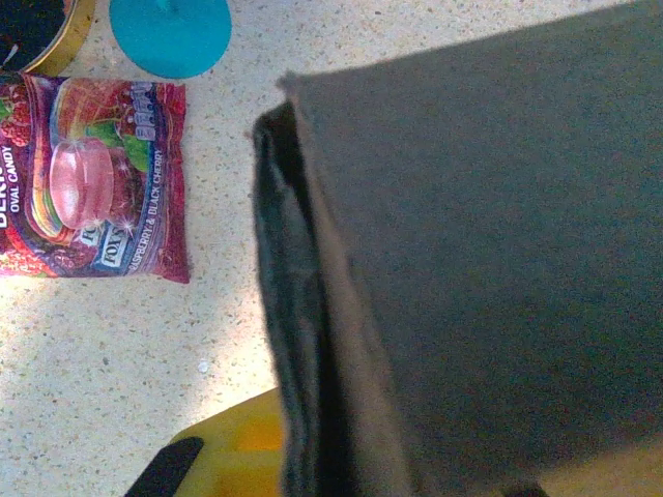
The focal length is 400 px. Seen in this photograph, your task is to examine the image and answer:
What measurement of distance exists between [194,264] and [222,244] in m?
0.023

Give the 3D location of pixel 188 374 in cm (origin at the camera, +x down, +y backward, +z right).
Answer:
(8.8, -28.0, -10.0)

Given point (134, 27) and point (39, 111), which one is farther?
point (134, 27)

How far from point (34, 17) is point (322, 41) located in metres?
0.172

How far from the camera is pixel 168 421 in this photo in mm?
280

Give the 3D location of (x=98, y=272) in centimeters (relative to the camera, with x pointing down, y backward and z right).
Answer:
(1.5, -24.5, -14.2)

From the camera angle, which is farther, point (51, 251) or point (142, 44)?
point (142, 44)

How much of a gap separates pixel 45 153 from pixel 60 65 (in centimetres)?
7.0

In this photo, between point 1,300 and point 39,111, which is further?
point 1,300

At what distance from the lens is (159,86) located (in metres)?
0.239

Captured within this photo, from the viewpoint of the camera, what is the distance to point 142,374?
10.83 inches

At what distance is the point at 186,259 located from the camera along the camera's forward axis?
27.4cm

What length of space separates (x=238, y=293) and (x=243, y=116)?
0.122 metres

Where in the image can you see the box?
[497, 259]

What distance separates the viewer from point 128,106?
23.1 centimetres

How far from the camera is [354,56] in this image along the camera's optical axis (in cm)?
28.4

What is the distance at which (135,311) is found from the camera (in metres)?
0.271

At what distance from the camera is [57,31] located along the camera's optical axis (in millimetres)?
233
